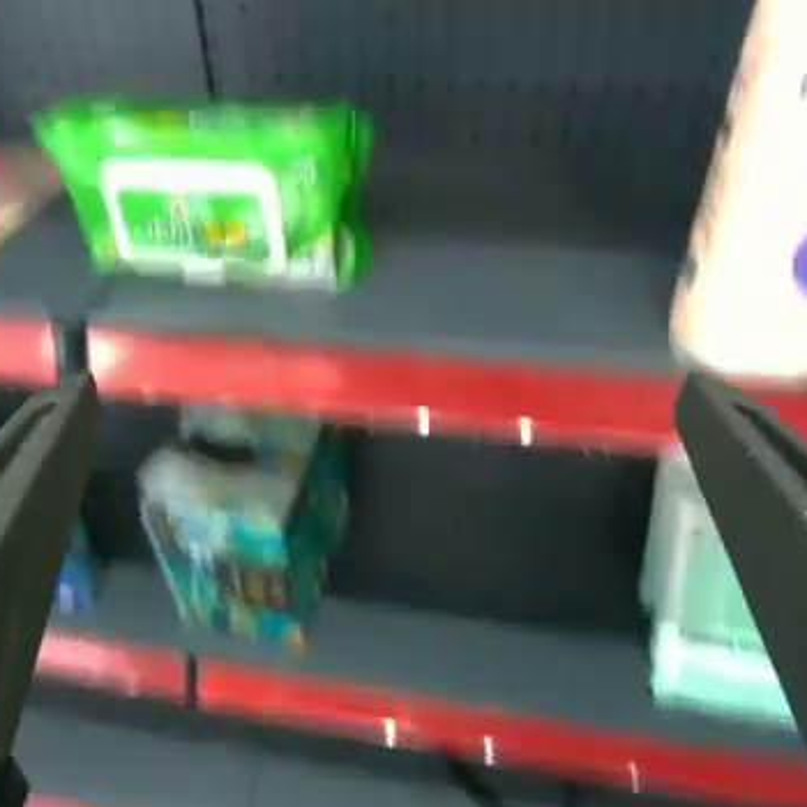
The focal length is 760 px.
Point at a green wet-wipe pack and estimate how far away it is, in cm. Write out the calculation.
Position in the image: (210, 185)
Edges: (69, 193), (353, 196)
Apparent size = √((353 − 69)² + (196 − 193)²) = 284 px
Physical size ≈ 18.0 cm
Depth = focal length × physical size ÷ apparent size = 760 × 18.0 ÷ 284 = 48.2 cm
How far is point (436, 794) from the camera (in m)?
0.96
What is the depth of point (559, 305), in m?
0.47
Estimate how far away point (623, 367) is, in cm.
42.3
